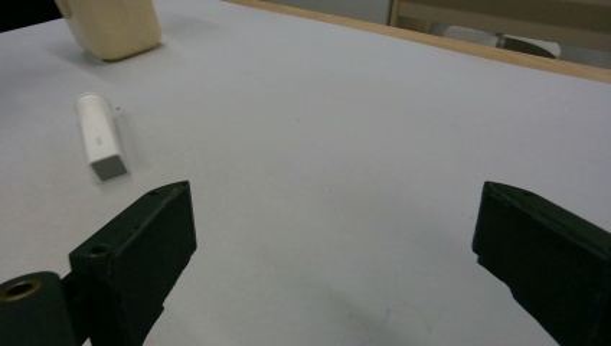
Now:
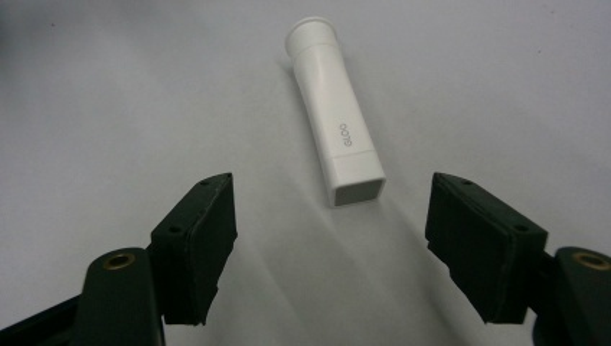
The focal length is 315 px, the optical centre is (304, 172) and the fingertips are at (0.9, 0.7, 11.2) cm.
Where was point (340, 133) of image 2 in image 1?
[95, 141]
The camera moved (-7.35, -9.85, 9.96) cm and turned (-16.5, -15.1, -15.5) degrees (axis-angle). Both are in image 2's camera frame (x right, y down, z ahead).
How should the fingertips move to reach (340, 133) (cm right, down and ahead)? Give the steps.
Same point in image 1: (95, 141)
Lens distortion: small
Without the rotation = (95, 141) rotated by (16.5, 15.1, 15.5) degrees = (212, 11)
Shift in x = 212 - 340 = -128 px
Pixels from centre = 212 - 304 = -92 px
Depth = (focal length * move right - pixels from centre * move ahead) / shift = (315 * (-7.35) - (-92) * 9.96) / (-128) = (-2315.25 - (-916.32)) / (-128) = -1398.93 / (-128) = 10.9 cm
Right of the camera = (x - centre x) * depth / focal length = (340 - 304) * 10.9 / 315 = 1.2 cm
Down from the camera = (y - centre y) * depth / focal length = (133 - 172) * 10.9 / 315 = -1.3 cm
Offset = (right, down, depth) - fingertips = (1.2, -1.3, 10.9) - (0.9, 0.7, 11.2) = (0.3, -2.0, -0.3) cm
Between the fingers? no
